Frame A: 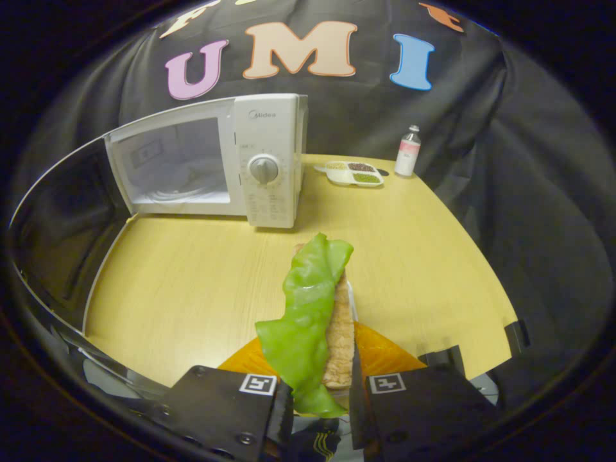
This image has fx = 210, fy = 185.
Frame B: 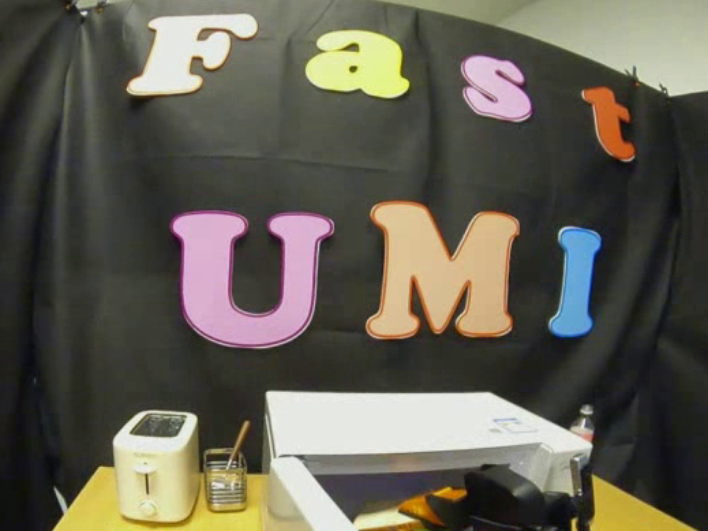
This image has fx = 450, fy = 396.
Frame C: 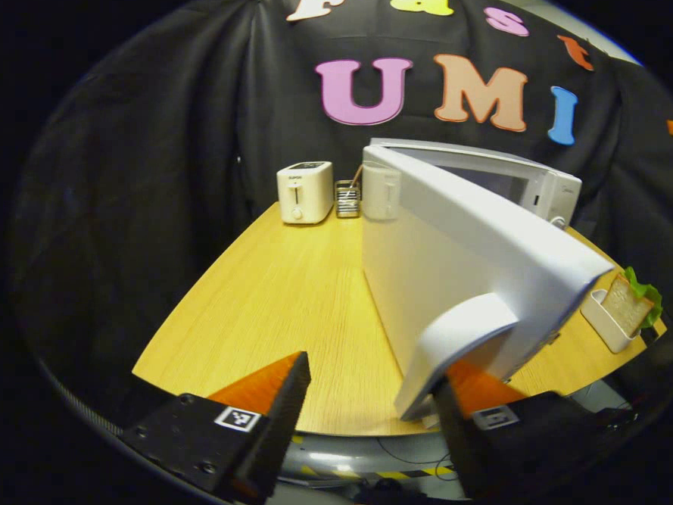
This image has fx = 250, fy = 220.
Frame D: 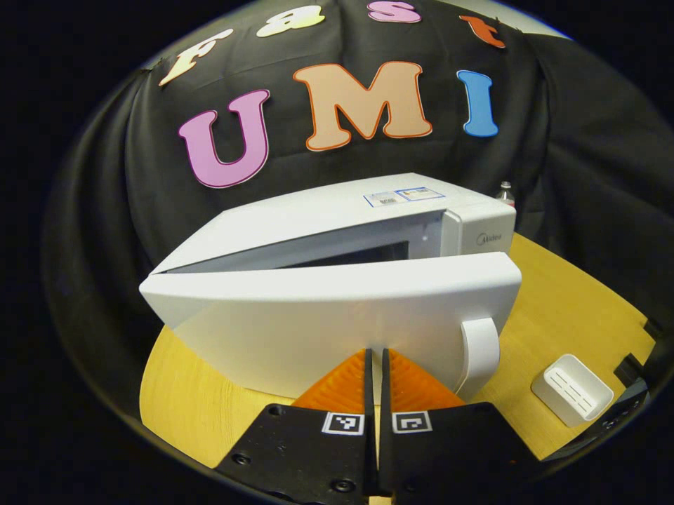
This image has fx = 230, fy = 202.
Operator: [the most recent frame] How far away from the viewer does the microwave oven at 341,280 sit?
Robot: 121 mm
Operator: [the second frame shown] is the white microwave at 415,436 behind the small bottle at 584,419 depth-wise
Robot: nope
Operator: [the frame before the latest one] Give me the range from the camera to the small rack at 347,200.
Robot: 649 mm
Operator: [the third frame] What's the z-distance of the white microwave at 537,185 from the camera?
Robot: 301 mm
